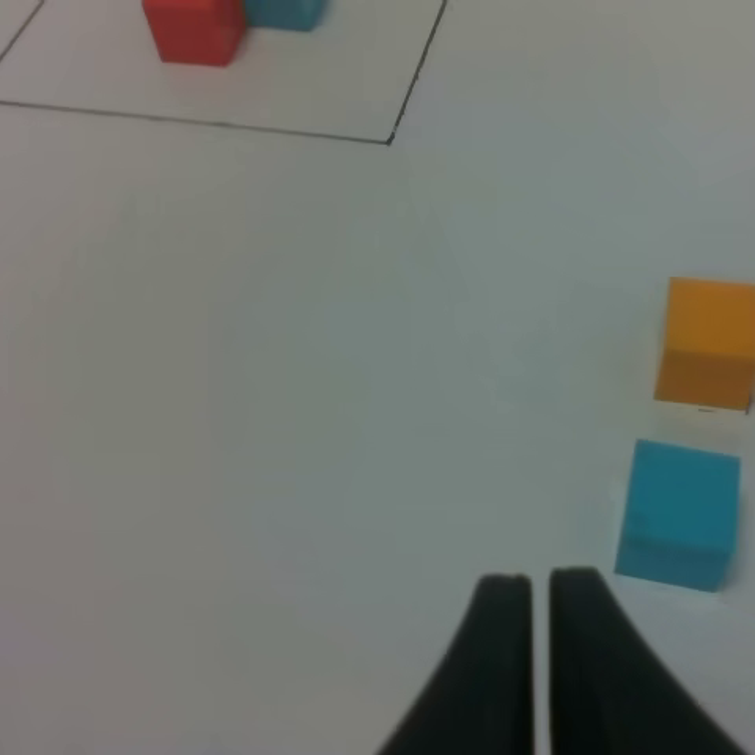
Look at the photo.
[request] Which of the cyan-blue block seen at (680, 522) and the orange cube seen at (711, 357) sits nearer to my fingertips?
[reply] The cyan-blue block
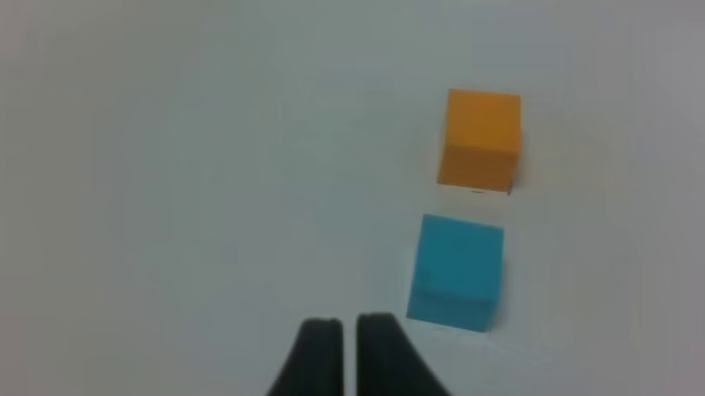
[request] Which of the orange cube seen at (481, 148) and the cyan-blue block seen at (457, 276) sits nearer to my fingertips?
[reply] The cyan-blue block
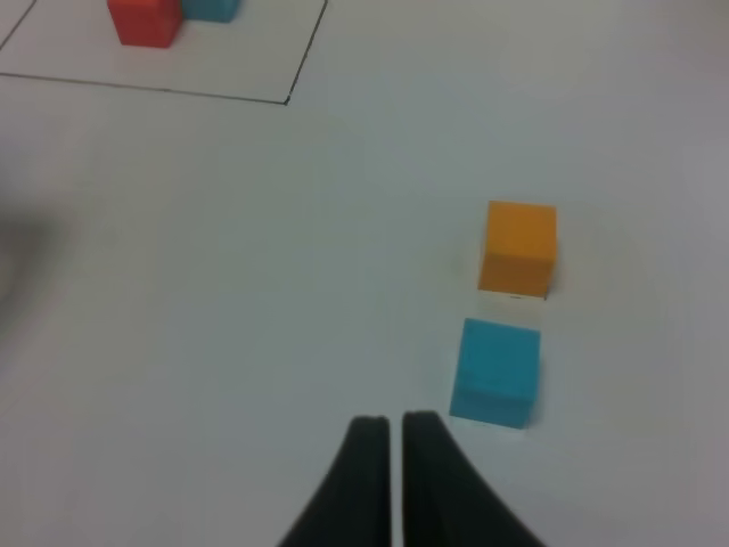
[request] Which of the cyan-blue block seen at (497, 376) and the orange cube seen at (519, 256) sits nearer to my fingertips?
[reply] The cyan-blue block
